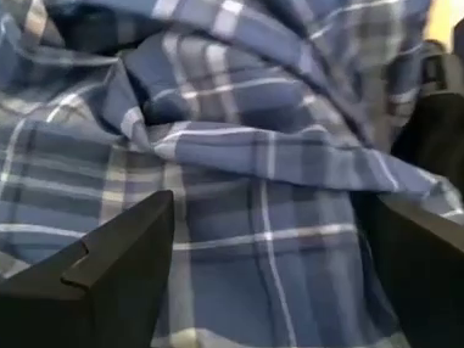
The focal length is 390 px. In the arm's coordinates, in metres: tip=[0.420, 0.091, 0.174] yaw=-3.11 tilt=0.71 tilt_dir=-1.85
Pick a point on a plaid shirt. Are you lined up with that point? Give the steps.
Plaid shirt: pixel (210, 147)
Going straight down, the gripper lands at: (272, 214)
Gap right in the image: about -0.018 m
Gap up in the image: about 0.018 m
Image right, in the arm's axes = (cos(yaw), sin(yaw)) = (cos(-3.11), sin(-3.11)) = (-1.000, -0.032)
Image up, in the arm's axes = (-sin(yaw), cos(yaw)) = (0.032, -1.000)
Move = gap right * image right + gap up * image up = -0.018 * (-1.000, -0.032) + 0.018 * (0.032, -1.000) = (0.019, -0.017) m
New position = tip + move = (0.420, 0.091) + (0.019, -0.017) = (0.439, 0.074) m
Length of the move = sqrt(0.019^2 + (-0.017)^2) = 0.025 m
Lined up (within 0.02 m)? 0.025 >= 0.02, so no
